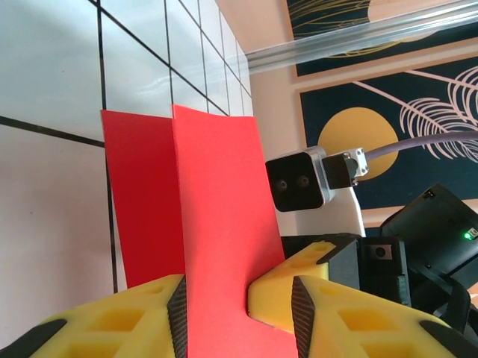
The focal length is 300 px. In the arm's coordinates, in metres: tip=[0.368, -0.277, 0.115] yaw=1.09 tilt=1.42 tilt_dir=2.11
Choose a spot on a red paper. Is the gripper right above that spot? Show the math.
Red paper: at (233, 246)
Spot straight below the gripper: left of the image
Gap right in the image ~ 0.028 m
Gap up in the image ~ 0.024 m
Image right, in the arm's axes = (cos(yaw), sin(yaw)) = (cos(1.09), sin(1.09)) = (0.462, 0.887)
Image up, in the arm's axes = (-sin(yaw), cos(yaw)) = (-0.887, 0.462)
Move = gap right * image right + gap up * image up = 0.028 * (0.462, 0.887) + 0.024 * (-0.887, 0.462) = (-0.008, 0.036) m
Target = tip + move = (0.368, -0.277) + (-0.008, 0.036) = (0.360, -0.241) m
Distance to move = sqrt((-0.008)**2 + 0.036**2) = 0.037 m
Lined up (within 0.02 m)? 0.037 >= 0.02, so no
